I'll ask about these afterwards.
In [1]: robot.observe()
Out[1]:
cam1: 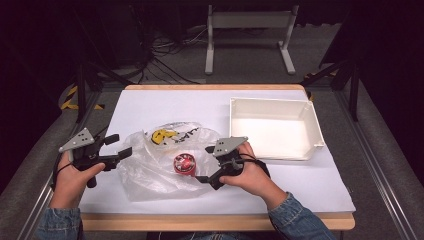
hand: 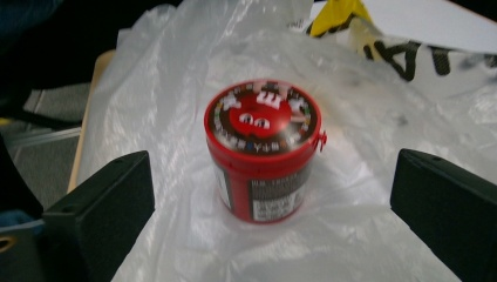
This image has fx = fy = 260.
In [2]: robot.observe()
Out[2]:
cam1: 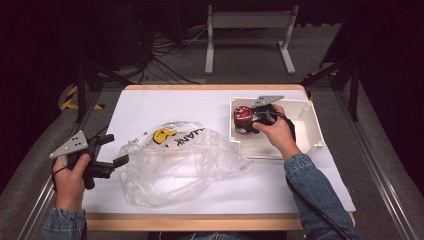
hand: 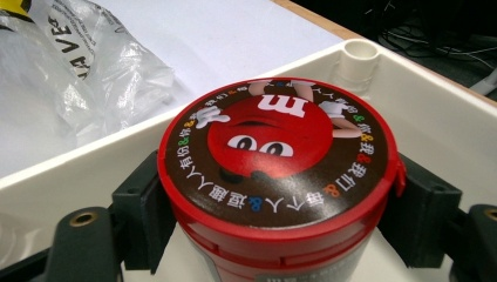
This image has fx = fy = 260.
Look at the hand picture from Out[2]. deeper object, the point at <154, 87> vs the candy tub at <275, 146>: The point at <154, 87>
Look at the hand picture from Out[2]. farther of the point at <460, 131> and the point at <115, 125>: The point at <115, 125>
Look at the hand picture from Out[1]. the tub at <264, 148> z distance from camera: 0.125 metres
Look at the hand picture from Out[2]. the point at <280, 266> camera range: 0.054 metres
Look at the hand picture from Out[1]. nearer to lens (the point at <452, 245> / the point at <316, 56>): The point at <452, 245>
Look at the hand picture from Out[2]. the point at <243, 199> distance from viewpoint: 0.052 metres
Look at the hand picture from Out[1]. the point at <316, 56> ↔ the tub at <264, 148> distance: 0.205 metres
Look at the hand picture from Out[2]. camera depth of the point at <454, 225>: 0.061 metres
